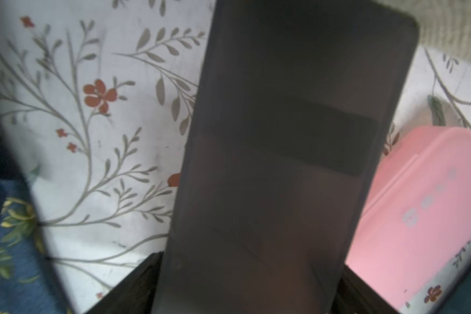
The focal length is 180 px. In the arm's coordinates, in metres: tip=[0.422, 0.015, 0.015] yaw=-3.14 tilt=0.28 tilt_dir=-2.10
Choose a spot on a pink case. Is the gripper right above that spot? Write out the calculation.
Pink case: at (433, 199)
Going straight down, the gripper lands at: (244, 254)
Gap right in the image ≈ 0.108 m
Gap up in the image ≈ 0.027 m
Image right, in the arm's axes = (cos(yaw), sin(yaw)) = (cos(-3.14), sin(-3.14)) = (-1.000, -0.002)
Image up, in the arm's axes = (-sin(yaw), cos(yaw)) = (0.002, -1.000)
Move = gap right × image right + gap up × image up = 0.108 × (-1.000, -0.002) + 0.027 × (0.002, -1.000) = (-0.108, -0.027) m
Target = tip + move = (0.422, 0.015) + (-0.108, -0.027) = (0.314, -0.012) m
Length of the move = √((-0.108)² + (-0.027)²) = 0.111 m
Lined up (within 0.02 m)? 0.111 ≥ 0.02, so no
